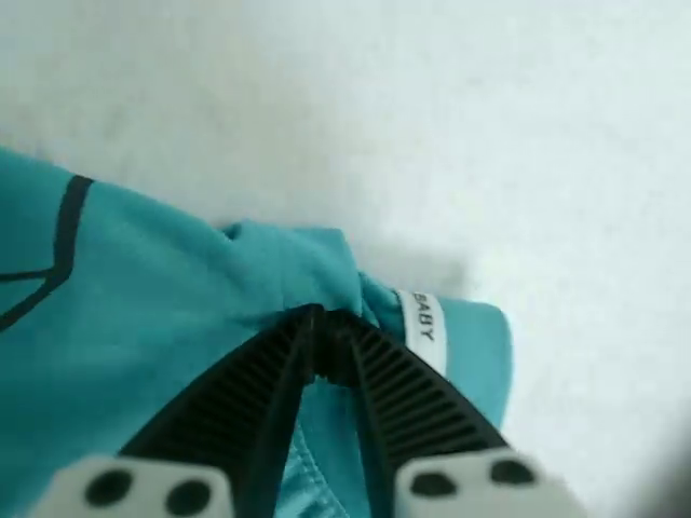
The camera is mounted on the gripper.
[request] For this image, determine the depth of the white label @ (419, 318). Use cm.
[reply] 12.2 cm
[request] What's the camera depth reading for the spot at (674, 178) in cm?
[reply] 12.9 cm
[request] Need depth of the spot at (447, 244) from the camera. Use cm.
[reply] 13.0 cm
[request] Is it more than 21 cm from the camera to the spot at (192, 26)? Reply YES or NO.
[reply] NO
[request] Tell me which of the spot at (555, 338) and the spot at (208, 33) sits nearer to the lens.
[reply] the spot at (208, 33)
